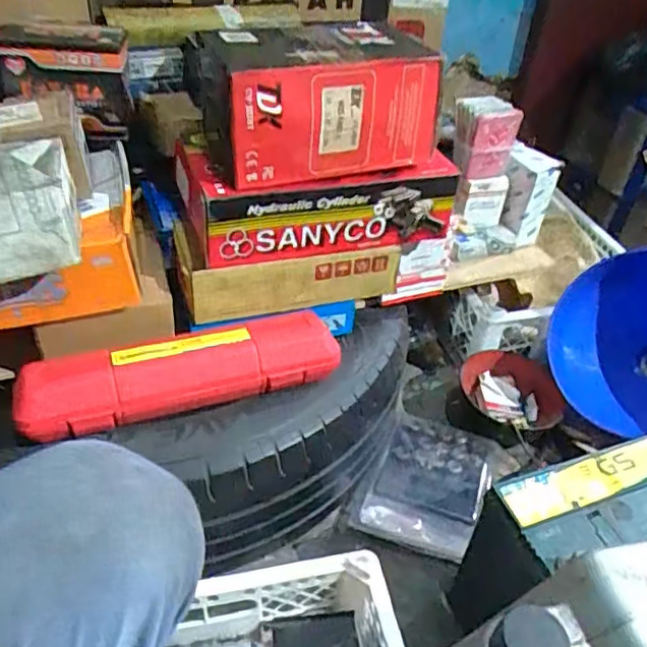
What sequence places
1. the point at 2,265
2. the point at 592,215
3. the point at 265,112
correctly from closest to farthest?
the point at 2,265, the point at 265,112, the point at 592,215

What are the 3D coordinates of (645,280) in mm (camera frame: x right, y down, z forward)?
(428, -58, 836)

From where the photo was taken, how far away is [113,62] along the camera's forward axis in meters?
0.620

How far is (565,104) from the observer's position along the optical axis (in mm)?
1155

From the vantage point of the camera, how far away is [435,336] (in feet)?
3.303

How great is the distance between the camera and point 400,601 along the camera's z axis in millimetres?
707

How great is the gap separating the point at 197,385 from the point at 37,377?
13.8 centimetres

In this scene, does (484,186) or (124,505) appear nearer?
(124,505)

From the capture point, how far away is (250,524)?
62.4cm

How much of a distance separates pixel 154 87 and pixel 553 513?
0.632 m

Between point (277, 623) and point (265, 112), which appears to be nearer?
point (265, 112)

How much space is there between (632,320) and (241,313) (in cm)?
56.2

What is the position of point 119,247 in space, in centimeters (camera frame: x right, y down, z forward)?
(-17.3, -6.4, 53.3)

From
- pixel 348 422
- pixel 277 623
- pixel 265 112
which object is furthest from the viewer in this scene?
pixel 348 422

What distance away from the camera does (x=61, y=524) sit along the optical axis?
0.969 ft

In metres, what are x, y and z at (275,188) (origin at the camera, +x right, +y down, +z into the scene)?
(-0.044, -0.123, 0.574)

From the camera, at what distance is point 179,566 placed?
0.320 meters

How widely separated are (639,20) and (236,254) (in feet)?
3.055

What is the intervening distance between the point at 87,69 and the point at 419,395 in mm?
614

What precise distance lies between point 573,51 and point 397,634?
973 mm

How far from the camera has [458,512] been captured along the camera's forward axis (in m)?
0.745

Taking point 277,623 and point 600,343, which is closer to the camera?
point 277,623

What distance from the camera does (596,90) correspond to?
1097mm
